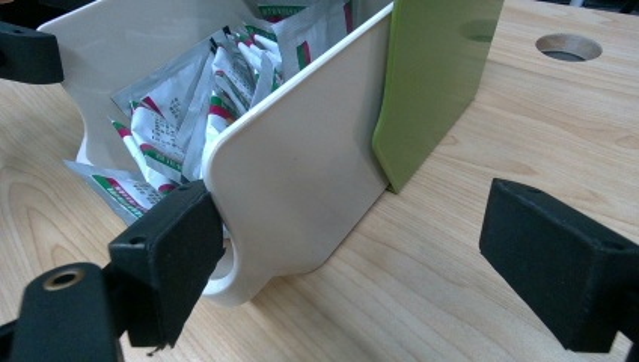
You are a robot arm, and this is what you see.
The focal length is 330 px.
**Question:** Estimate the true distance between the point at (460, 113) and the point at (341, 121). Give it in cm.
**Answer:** 16.9

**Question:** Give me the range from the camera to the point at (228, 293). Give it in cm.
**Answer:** 10.2

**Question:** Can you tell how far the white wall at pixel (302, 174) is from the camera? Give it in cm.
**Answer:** 10.0

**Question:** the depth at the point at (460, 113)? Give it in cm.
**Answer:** 23.9

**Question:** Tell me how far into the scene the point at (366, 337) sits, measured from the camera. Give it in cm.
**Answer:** 15.2

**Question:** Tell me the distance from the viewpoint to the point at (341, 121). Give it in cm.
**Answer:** 10.4

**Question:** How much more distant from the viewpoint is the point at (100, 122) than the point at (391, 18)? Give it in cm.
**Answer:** 6.0

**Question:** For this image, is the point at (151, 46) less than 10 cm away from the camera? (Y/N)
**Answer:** N

